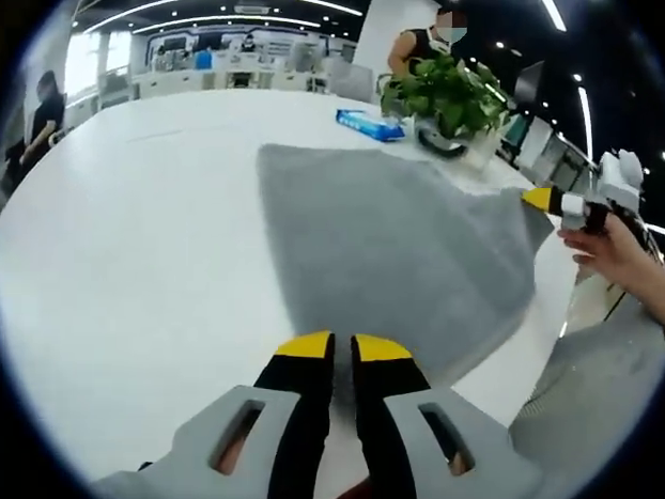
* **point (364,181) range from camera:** 11.8 inches.
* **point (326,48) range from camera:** 154.6 inches.
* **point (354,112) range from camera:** 21.0 inches.
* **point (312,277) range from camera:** 6.7 inches.
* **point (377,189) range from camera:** 11.5 inches.
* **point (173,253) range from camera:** 6.1 inches.
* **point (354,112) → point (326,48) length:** 222.7 inches.
